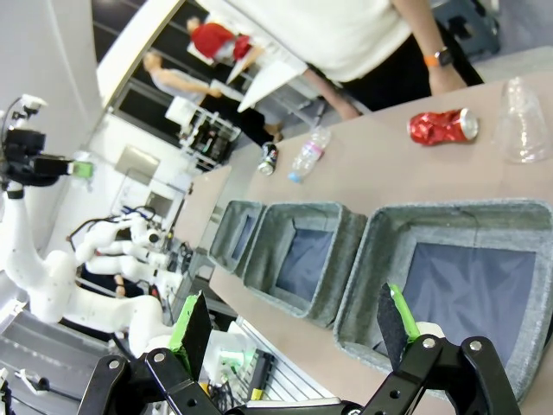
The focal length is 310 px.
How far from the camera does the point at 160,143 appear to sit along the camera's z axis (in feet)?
21.095

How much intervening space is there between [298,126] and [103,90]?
4635 mm

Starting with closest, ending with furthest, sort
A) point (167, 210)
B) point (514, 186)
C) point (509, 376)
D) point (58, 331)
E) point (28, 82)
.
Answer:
point (509, 376) → point (514, 186) → point (28, 82) → point (58, 331) → point (167, 210)

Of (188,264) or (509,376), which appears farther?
(188,264)

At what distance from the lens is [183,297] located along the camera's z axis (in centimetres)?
196.4

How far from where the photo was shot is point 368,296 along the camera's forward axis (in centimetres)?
45.8

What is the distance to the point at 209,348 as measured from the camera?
0.977m

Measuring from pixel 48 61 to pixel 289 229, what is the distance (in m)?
3.071

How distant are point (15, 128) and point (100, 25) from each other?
22.972 feet

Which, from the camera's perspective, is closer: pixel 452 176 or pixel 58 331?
pixel 452 176

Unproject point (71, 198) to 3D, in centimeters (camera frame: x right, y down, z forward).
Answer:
(-405.5, -33.1, 541.1)

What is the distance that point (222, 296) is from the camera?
3.371 feet

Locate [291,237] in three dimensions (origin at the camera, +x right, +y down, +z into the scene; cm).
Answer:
(4.4, 5.6, 78.7)

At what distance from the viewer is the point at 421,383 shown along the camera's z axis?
74mm

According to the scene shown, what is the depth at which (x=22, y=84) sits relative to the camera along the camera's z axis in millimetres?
1954

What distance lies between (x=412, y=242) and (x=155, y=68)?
11.595 feet

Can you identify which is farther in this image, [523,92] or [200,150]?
[200,150]

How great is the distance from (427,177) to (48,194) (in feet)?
18.012

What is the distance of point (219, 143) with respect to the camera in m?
5.751

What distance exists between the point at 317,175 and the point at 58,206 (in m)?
6.187

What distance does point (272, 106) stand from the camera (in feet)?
14.029

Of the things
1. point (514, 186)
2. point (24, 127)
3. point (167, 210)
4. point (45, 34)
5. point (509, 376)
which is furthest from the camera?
point (167, 210)

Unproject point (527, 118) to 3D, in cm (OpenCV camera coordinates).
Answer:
(38.6, -14.6, 35.2)
